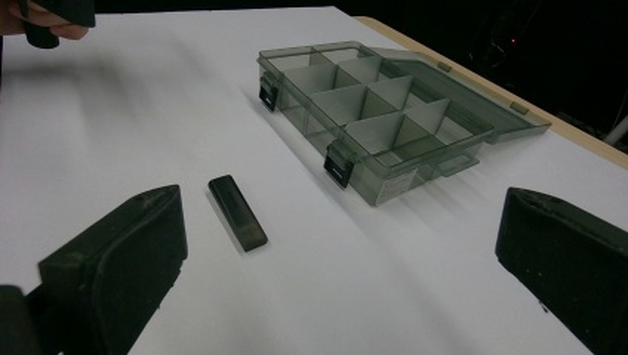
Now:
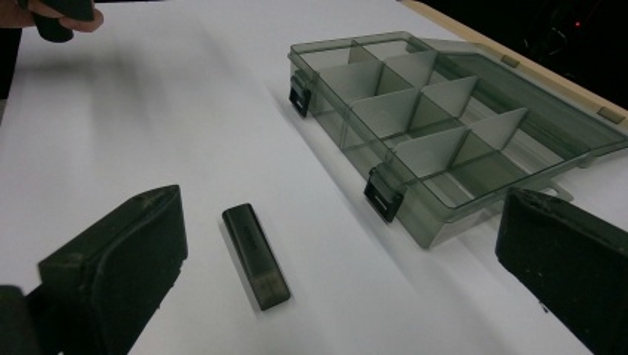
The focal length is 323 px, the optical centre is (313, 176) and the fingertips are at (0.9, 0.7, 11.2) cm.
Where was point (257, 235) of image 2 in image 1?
[238, 198]
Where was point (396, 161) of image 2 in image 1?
[347, 138]
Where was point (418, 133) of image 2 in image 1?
[364, 118]
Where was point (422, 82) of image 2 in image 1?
[369, 80]
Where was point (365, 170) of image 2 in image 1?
[323, 149]
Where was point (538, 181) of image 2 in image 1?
[454, 150]
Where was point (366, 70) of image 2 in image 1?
[323, 71]
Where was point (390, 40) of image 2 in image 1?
[343, 48]
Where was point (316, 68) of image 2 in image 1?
[281, 69]
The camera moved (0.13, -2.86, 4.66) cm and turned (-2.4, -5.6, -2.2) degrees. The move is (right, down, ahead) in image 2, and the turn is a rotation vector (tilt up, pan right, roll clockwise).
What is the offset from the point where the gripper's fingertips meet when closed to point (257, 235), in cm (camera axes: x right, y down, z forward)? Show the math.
Same point in image 1: (238, 198)
Lens distortion: small
With the camera's turn undone = (238, 198) rotated by (2.4, 5.6, 2.2) degrees = (270, 182)
Parallax in y = 182 - 235 = -53 px
Pixels from centre = 182 - 176 = 6 px
Depth = (focal length * move down - pixels from centre * move ahead) / parallax = (323 * (-2.86) - 6 * 4.66) / (-53) = (-923.78 - 27.96) / (-53) = -951.74 / (-53) = 18.0 cm
Right of the camera = (x - centre x) * depth / focal length = (257 - 313) * 18.0 / 323 = -3.1 cm
Down from the camera = (y - centre y) * depth / focal length = (235 - 176) * 18.0 / 323 = 3.3 cm
Offset = (right, down, depth) - fingertips = (-3.1, 3.3, 18.0) - (0.9, 0.7, 11.2) = (-4.0, 2.6, 6.8) cm
Would the fingertips close on that exact spot? no
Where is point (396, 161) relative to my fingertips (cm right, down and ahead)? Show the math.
Same point in image 1: (347, 138)
Lens distortion: small
With the camera's turn undone = (347, 138) rotated by (2.4, 5.6, 2.2) degrees = (381, 125)
Parallax in y = 125 - 161 = -36 px
Pixels from centre = 125 - 176 = -51 px
Depth = (focal length * move down - pixels from centre * move ahead) / parallax = (323 * (-2.86) - (-51) * 4.66) / (-36) = (-923.78 - (-237.66)) / (-36) = -686.12 / (-36) = 19.1 cm
Right of the camera = (x - centre x) * depth / focal length = (396 - 313) * 19.1 / 323 = 4.9 cm
Down from the camera = (y - centre y) * depth / focal length = (161 - 176) * 19.1 / 323 = -0.9 cm
Offset = (right, down, depth) - fingertips = (4.9, -0.9, 19.1) - (0.9, 0.7, 11.2) = (4.0, -1.6, 7.9) cm
Would the fingertips close on that exact spot? no
